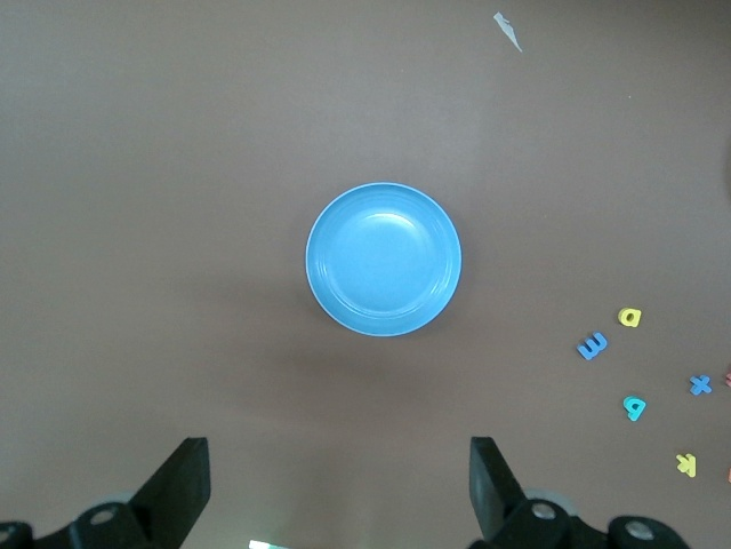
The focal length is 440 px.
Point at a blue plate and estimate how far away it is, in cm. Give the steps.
Position in the image: (384, 252)
Edge pixels: (306, 259), (460, 259)
Size in the image = 460 - 306 = 154 px
Actual size: about 19.6 cm
Distance from the camera = focal length * actual size / size in the image = 440 * 19.6 / 154 = 56.0 cm
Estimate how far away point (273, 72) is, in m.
0.549
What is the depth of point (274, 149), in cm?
56.5
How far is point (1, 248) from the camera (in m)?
0.595
